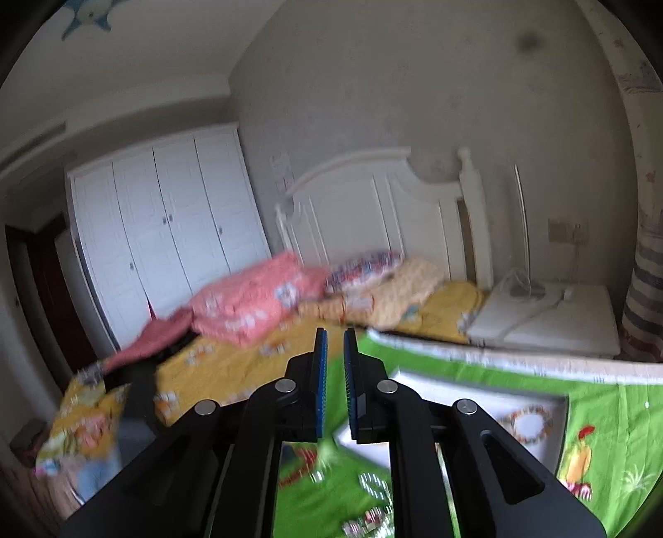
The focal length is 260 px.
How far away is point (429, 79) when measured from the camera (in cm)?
78.2

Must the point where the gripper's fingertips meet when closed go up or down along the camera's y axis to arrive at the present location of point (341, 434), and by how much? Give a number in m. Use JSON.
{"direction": "down", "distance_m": 0.186}

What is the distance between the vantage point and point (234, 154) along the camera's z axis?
2.06 metres

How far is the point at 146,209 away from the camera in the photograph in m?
1.64

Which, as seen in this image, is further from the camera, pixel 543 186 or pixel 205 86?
pixel 205 86

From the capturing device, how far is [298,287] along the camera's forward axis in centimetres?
129.3

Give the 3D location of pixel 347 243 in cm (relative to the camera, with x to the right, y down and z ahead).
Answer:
(7.5, -17.6, 151.0)

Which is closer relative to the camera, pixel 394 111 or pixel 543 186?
pixel 543 186

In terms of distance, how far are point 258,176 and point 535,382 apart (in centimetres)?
227.3

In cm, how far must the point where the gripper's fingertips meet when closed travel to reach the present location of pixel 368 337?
46.2

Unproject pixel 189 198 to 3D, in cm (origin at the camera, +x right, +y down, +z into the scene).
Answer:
(-123.9, -64.8, 186.9)

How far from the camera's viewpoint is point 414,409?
65 mm

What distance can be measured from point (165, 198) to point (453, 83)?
7.031 ft

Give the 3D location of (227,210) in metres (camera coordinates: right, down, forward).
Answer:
(-0.953, -0.567, 2.089)

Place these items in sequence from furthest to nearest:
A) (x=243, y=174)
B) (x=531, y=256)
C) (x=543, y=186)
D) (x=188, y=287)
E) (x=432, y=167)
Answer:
(x=243, y=174)
(x=188, y=287)
(x=432, y=167)
(x=531, y=256)
(x=543, y=186)

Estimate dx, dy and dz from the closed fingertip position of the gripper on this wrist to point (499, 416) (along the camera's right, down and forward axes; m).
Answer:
(0.228, 0.162, 0.128)

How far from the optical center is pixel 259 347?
3.350ft

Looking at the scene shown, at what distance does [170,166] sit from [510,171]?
2.35m

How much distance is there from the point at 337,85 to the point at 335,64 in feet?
0.45

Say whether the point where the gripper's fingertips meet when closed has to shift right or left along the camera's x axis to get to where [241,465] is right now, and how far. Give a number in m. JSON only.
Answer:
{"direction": "left", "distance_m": 0.023}

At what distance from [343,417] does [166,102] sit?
263.0 cm

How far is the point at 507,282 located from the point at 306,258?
138.3cm

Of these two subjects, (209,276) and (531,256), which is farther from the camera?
(209,276)

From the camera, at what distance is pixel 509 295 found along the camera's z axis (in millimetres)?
779

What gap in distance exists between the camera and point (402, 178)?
3.508 ft

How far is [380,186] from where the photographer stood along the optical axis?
1.18m

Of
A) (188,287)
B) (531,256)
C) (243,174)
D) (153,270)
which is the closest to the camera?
(531,256)
